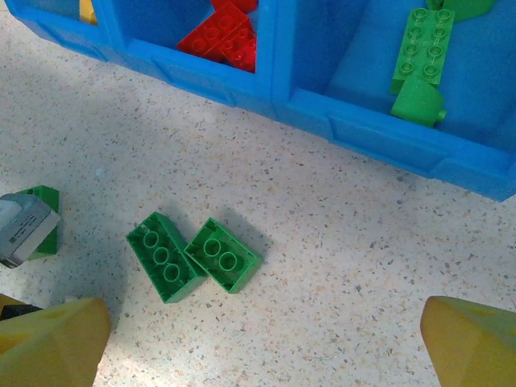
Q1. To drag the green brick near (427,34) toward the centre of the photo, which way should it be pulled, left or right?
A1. left

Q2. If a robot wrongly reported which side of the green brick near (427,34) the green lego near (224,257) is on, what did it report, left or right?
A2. right

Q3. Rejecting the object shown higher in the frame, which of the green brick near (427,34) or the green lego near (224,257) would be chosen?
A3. the green lego

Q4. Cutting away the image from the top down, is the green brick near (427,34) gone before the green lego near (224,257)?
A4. yes

